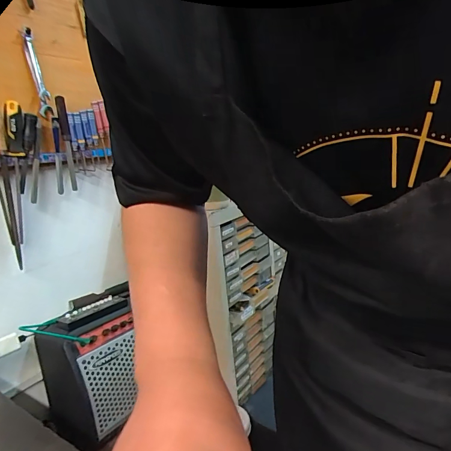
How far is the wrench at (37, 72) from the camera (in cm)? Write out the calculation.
Opposite edges: (24, 27), (47, 117)
Real span across the line of sight: about 20.8 cm
Span in the image = sqrt((47 - 24)^2 + (117 - 27)^2) = 93 px
Focal length: about 350 px
Depth = focal length * real span / span in the image = 350 * 20.8 / 93 = 78.3 cm
